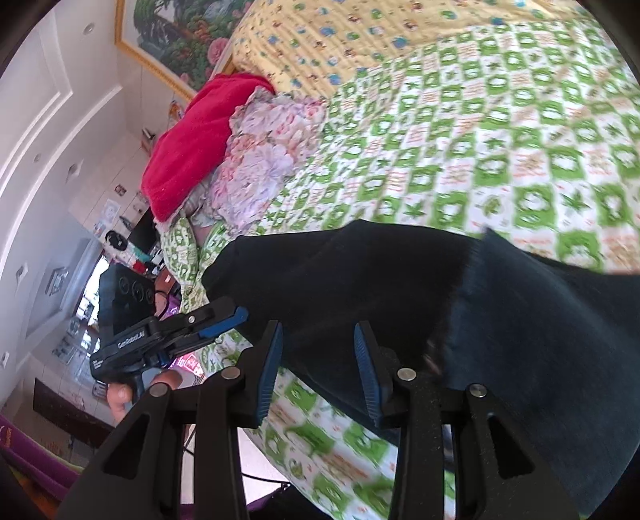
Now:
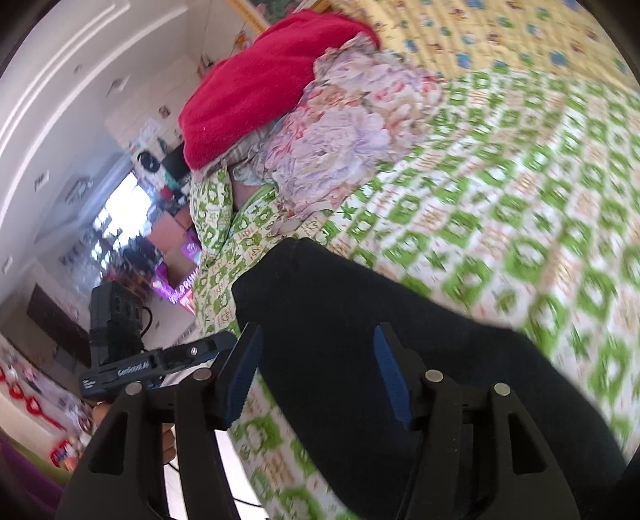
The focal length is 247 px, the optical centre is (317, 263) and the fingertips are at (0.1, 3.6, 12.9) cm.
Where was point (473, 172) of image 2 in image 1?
[340, 156]
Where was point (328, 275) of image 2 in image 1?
[259, 253]
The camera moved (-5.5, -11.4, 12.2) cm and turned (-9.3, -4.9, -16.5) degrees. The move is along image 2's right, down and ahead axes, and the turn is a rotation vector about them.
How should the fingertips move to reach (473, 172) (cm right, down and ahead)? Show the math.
Match in image 1: (340, 156)
Lens distortion: too large to triangulate
Estimated depth ≈ 24.2 cm
Right of the camera ≈ 19.0 cm
Down from the camera ≈ -11.1 cm
Offset = (right, down, depth) - fingertips = (19.0, -11.1, 24.2) - (0.1, 3.6, 12.9) = (18.9, -14.7, 11.3) cm
Between the fingers? no
